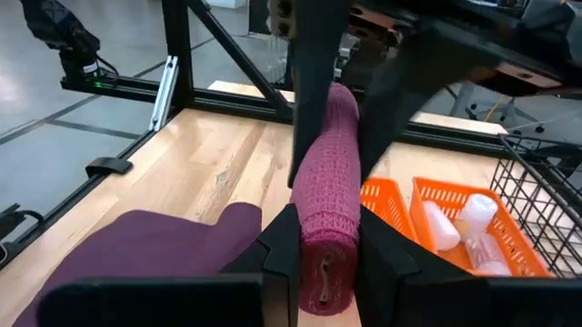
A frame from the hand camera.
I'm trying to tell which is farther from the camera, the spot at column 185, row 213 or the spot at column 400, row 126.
As for the spot at column 185, row 213 and the spot at column 400, row 126, the farther away is the spot at column 185, row 213.

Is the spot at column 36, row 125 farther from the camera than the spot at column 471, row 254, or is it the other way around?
Of the spot at column 36, row 125 and the spot at column 471, row 254, the camera is farther from the spot at column 36, row 125.

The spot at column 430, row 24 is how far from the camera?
The depth of the spot at column 430, row 24 is 4.3 in.

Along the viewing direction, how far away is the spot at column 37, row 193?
The spot at column 37, row 193 lies at roughly 59.8 in from the camera.

